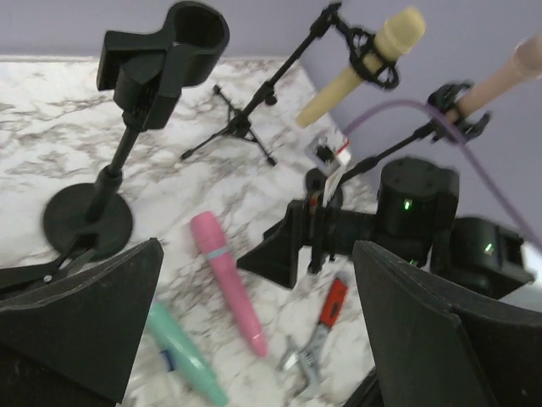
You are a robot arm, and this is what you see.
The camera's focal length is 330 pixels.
Operator: If you guide a person sharing the camera's view toward the cream microphone located at (403, 30) by clock directions, with 12 straight ahead, is it closer to 3 o'clock or 9 o'clock?
Robot: 3 o'clock
Operator: If crop_x is updated from the cream microphone located at (403, 30)'s center x to the pink microphone located at (207, 233)'s center x, does the crop move toward the left or right?
Robot: Left
